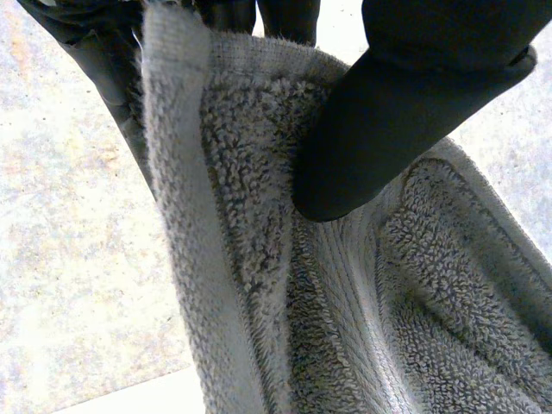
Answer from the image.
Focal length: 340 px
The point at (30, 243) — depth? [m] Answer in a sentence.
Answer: The point at (30, 243) has a depth from the camera of 0.553 m.
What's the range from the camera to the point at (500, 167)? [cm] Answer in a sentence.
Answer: The camera sees the point at (500, 167) at a depth of 85.5 cm.
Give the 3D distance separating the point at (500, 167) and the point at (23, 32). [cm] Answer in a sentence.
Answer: From the point at (500, 167) to the point at (23, 32) it is 104.4 cm.
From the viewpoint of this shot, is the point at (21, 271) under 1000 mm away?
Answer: Yep
